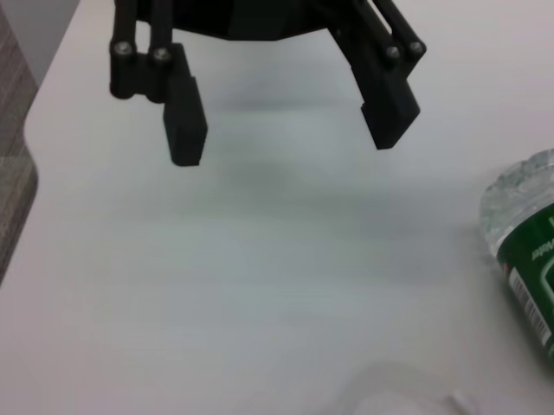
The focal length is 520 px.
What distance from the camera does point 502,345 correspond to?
23.0 centimetres

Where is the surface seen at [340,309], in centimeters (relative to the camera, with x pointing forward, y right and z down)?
(24.1, 2.7, 4.6)

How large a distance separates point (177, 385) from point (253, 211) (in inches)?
3.78

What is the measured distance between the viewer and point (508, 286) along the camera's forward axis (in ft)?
0.814

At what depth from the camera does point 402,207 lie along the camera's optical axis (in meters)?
0.278

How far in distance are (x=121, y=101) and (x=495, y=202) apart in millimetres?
228

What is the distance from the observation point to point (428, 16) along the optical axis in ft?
1.269

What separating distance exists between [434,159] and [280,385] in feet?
0.511

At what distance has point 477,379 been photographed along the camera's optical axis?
22.0 centimetres

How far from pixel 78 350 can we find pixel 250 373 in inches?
2.97

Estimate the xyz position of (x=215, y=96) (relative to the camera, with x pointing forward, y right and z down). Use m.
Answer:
(0.333, -0.043, -0.072)

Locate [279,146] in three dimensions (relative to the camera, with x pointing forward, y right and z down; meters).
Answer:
(0.306, -0.002, -0.037)

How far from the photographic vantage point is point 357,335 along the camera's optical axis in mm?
233

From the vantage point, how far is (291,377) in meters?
0.221

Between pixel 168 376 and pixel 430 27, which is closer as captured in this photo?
pixel 168 376

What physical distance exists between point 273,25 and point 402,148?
12.6 cm

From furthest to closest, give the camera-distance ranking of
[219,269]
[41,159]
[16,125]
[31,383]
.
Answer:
[16,125] → [41,159] → [219,269] → [31,383]

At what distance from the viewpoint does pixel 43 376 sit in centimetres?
22.2

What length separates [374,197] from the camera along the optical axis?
282 millimetres

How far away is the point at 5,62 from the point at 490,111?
1.734 meters

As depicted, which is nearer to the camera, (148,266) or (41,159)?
(148,266)

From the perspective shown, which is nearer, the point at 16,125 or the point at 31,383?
the point at 31,383

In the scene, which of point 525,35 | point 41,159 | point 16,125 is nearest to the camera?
point 41,159
